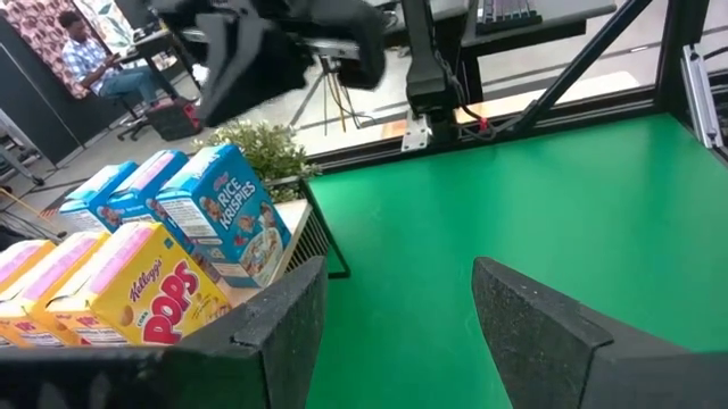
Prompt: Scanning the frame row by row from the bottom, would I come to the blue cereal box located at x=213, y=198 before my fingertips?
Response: no

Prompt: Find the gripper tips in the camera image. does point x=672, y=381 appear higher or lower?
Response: lower

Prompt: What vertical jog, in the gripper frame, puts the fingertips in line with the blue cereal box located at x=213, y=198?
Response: down 39 mm

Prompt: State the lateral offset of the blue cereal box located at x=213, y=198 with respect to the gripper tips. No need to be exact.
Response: left 135 mm

